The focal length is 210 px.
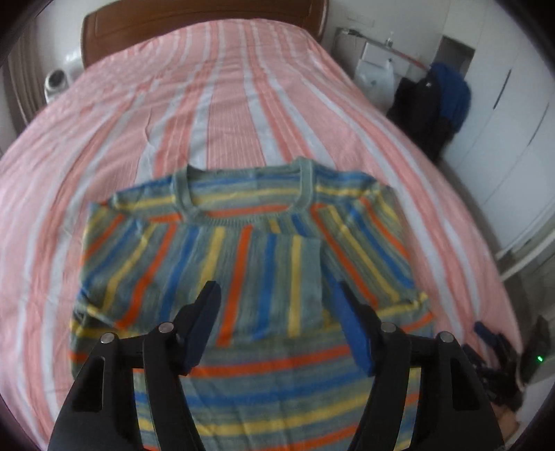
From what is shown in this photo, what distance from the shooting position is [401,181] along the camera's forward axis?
0.316 m

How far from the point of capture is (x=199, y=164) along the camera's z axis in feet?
0.923

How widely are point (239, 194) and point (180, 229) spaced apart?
0.275ft

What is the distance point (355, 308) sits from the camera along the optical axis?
8.7 centimetres

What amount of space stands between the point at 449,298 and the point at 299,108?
47.4 centimetres

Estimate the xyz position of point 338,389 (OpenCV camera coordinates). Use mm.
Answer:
(56, 142, 142)

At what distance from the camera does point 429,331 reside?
0.183 m

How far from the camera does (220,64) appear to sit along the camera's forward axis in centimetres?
64.8

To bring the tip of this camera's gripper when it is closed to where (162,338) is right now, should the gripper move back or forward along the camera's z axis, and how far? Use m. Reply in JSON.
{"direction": "back", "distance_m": 0.067}

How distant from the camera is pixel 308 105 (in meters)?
0.448

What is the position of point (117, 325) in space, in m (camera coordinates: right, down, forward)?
(-0.143, 0.088, 0.139)

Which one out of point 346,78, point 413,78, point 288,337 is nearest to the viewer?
point 288,337

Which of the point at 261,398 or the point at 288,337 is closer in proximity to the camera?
the point at 261,398

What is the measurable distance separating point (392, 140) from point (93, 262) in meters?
0.546

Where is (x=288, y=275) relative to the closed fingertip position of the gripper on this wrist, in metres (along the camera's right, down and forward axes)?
(0.014, 0.011, 0.075)

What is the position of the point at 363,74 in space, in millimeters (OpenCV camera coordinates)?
(574, -1006, 1034)

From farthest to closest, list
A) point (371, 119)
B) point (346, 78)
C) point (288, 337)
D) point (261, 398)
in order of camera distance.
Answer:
1. point (346, 78)
2. point (371, 119)
3. point (288, 337)
4. point (261, 398)

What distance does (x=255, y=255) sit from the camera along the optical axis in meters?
0.213

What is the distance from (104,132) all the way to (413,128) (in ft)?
5.770

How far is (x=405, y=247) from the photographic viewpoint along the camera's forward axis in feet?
0.810

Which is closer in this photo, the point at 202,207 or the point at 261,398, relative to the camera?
the point at 261,398

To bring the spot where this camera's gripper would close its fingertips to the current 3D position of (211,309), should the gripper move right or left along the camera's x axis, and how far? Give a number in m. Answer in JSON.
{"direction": "left", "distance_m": 0.031}

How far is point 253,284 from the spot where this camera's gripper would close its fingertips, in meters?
0.069

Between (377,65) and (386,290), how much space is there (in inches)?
58.28

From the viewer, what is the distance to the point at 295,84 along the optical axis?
0.544 metres

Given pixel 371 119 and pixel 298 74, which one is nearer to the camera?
pixel 371 119

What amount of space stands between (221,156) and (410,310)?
1.062 ft
